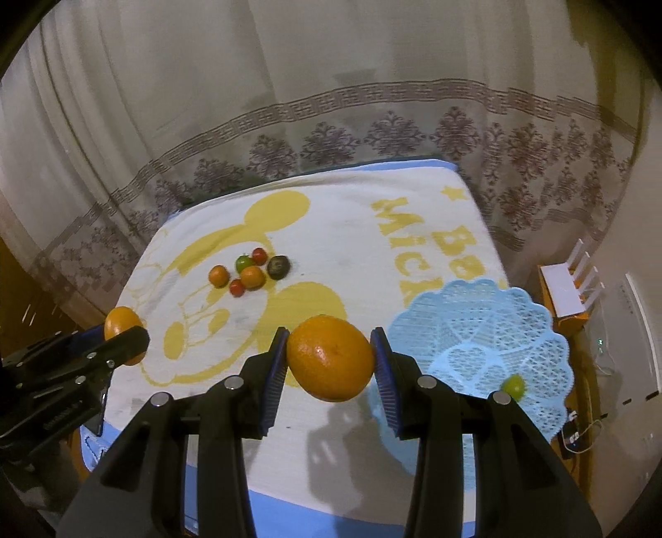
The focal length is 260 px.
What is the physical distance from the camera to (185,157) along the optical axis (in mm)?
573

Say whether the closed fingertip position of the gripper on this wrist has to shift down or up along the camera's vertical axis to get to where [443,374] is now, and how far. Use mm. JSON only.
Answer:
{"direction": "down", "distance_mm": 78}

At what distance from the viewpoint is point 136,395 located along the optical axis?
0.317 metres

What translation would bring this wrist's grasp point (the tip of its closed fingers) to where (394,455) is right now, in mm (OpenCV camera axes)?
(54, 115, 34)

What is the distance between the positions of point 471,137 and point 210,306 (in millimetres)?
667

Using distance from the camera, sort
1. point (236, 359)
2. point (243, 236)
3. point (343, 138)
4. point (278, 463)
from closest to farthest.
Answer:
point (278, 463)
point (236, 359)
point (243, 236)
point (343, 138)

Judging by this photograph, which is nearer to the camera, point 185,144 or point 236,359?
point 236,359

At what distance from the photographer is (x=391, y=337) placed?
237mm

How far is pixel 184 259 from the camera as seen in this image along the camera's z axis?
0.492m

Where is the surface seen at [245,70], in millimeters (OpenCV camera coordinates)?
(-180, -434, 404)

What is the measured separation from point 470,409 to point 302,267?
0.355m

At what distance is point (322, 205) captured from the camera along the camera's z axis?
1.603ft

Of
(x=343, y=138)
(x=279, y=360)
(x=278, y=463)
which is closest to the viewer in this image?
(x=279, y=360)

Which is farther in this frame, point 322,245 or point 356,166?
point 356,166

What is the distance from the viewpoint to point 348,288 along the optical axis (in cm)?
35.5

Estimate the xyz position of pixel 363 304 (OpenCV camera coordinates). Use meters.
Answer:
(0.047, 0.045, 0.332)

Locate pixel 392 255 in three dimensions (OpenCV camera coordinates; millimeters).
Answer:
(95, -22, 367)

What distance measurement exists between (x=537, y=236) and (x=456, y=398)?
2.988 feet

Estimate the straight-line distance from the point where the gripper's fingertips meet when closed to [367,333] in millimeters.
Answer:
187

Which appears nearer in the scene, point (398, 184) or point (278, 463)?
point (278, 463)

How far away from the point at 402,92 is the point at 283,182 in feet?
1.120

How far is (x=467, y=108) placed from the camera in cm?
42.4

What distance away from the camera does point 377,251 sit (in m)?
0.379

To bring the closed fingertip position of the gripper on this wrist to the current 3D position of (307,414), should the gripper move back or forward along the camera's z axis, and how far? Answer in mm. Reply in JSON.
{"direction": "forward", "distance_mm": 134}

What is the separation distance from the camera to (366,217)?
1.393ft

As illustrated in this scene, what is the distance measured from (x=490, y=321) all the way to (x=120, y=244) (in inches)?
44.73

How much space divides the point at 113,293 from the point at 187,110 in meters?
1.206
